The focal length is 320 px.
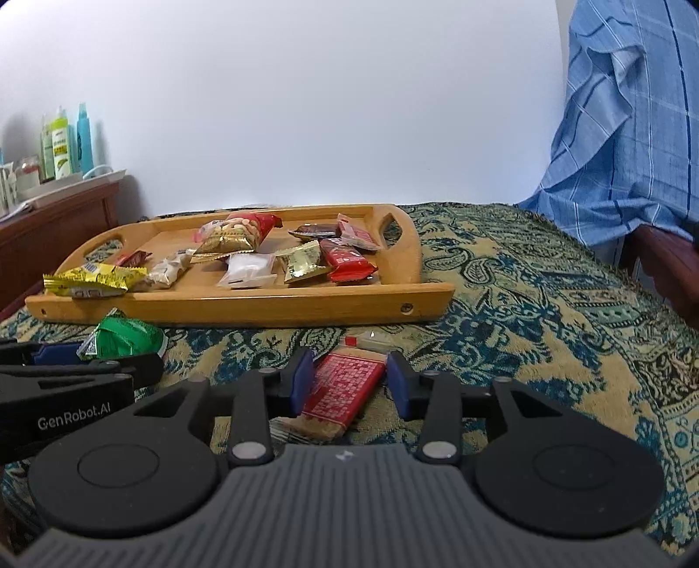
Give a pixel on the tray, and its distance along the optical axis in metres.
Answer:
(245, 306), 0.204 metres

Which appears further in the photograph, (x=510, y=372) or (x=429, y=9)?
(x=429, y=9)

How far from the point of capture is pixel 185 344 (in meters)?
0.200

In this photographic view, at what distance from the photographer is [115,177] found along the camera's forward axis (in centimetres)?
58.3

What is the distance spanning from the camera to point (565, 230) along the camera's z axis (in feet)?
1.781

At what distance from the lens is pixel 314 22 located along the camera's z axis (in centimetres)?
51.0

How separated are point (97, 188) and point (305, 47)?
1.697 ft

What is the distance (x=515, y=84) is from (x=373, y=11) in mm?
340

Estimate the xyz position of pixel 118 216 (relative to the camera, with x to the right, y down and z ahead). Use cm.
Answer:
(-59.2, -16.1, 68.7)

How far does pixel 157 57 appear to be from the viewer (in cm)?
52.4

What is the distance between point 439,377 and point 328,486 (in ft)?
0.183

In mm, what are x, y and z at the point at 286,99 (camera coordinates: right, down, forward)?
(-120, -363, 584)

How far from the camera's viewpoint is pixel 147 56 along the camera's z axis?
20.49 inches

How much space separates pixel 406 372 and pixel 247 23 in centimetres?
73.0

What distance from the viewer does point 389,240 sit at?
35.2 cm

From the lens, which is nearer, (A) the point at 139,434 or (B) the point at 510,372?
(A) the point at 139,434

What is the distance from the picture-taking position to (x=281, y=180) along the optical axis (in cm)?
65.5

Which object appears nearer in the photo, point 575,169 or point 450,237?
point 450,237
